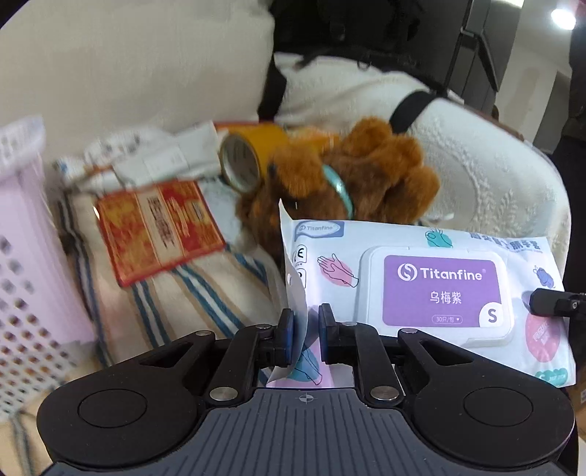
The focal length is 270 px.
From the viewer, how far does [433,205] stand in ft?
1.12

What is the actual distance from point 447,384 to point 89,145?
414 mm

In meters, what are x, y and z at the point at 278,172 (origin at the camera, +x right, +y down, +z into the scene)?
(-0.025, -0.066, 0.232)

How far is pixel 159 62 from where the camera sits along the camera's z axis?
0.28m

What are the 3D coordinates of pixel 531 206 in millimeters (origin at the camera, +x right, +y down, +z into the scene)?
(293, -53, 260)

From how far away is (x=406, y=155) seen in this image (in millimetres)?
256

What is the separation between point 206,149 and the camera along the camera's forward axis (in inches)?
13.35

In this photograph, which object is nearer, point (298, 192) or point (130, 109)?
point (298, 192)

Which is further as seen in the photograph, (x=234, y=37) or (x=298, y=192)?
(x=234, y=37)

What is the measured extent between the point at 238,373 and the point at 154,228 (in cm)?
22.7

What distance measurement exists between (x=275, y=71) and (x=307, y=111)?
0.11 metres

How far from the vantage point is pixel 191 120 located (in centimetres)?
36.5

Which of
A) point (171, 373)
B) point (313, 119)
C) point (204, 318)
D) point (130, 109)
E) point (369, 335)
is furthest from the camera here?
point (313, 119)

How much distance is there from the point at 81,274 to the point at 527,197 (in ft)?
1.71

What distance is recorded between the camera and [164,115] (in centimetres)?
33.1

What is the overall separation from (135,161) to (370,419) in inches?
14.10

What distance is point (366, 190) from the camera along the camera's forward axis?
26.4 cm

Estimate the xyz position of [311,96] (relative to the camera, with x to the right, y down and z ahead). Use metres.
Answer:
(0.008, -0.259, 0.413)

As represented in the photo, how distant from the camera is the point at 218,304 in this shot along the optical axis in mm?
225

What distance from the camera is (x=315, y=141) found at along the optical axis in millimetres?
360

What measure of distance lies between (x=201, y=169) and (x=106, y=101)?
0.602 feet

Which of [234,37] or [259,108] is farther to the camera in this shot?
[259,108]

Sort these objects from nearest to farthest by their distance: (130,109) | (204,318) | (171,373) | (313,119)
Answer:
(171,373)
(204,318)
(130,109)
(313,119)
